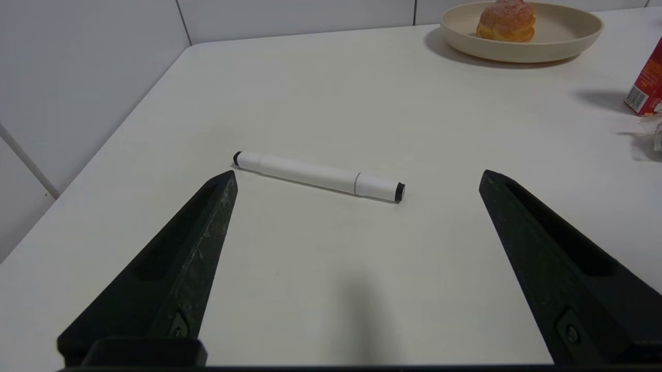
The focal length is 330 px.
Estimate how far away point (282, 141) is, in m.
0.347
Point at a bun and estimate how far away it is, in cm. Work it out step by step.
Position in the image: (505, 20)
Edges: (480, 18), (534, 22)
Size in the image = √((534 - 480)² + (22 - 18)²) = 54 px
Actual size ≈ 6.9 cm
Depth = focal length × actual size / size in the image = 330 × 6.9 / 54 = 42.2 cm
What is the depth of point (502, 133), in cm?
32.6
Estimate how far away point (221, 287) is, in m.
0.228
